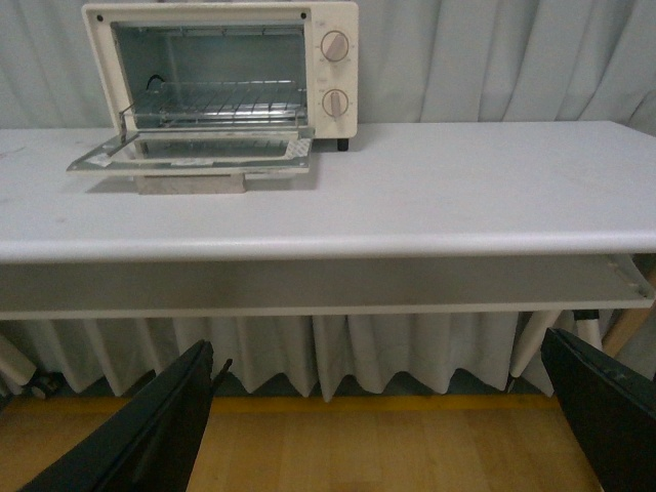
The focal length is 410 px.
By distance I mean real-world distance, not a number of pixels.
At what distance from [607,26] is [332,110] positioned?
50.4 centimetres

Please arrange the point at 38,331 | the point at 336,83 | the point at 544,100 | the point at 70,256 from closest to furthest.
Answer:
the point at 70,256, the point at 336,83, the point at 544,100, the point at 38,331

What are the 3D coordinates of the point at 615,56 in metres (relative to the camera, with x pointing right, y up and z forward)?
(0.486, 0.329, 0.686)

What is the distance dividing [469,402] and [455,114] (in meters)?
0.70

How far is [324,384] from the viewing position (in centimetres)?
99.3

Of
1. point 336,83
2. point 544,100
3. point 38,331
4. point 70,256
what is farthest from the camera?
point 38,331

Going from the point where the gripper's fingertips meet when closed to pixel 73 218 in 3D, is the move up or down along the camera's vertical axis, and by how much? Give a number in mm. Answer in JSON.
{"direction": "up", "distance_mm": 60}

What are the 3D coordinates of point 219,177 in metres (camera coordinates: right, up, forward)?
(-0.136, 0.092, 0.510)

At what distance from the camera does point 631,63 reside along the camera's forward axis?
0.70 metres

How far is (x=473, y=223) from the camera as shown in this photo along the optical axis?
461mm

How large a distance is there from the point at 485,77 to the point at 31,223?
732 millimetres

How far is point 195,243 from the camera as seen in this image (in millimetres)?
426

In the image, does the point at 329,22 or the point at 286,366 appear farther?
the point at 286,366

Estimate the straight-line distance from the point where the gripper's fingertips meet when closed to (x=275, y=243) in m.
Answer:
0.34

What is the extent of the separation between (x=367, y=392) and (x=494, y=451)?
32.0cm

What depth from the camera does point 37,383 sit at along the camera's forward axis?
101.1cm

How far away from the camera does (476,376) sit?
41.61 inches

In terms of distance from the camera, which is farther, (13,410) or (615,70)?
(13,410)

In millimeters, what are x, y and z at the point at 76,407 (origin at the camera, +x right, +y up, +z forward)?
(-637, -395, 1018)

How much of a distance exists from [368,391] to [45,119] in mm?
900

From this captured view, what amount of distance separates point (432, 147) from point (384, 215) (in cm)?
27.7

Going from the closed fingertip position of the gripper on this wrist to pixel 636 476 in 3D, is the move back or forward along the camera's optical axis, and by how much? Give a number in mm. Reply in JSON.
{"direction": "back", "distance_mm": 26}

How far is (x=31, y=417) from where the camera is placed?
1.00 metres

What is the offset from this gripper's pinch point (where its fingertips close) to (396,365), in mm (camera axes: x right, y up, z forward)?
(157, -259, 903)

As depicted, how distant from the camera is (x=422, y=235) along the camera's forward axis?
0.44m

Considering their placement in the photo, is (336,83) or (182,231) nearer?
(182,231)

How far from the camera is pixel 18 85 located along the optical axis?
710 millimetres
